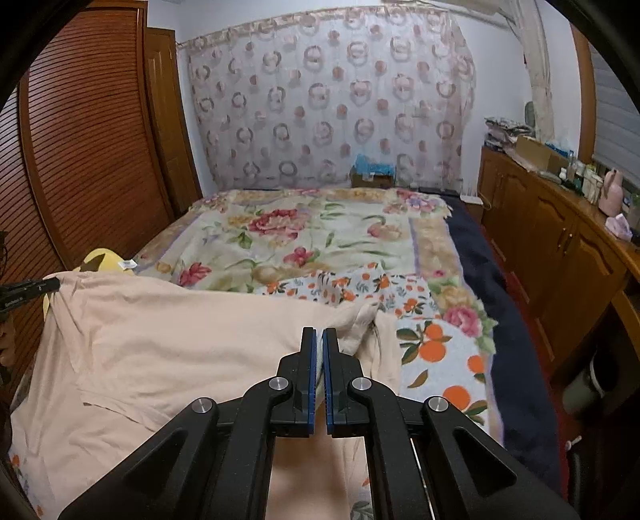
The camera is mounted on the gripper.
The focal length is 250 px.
floral blanket (x, y): x=312, y=239
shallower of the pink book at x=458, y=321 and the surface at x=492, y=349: Not found.
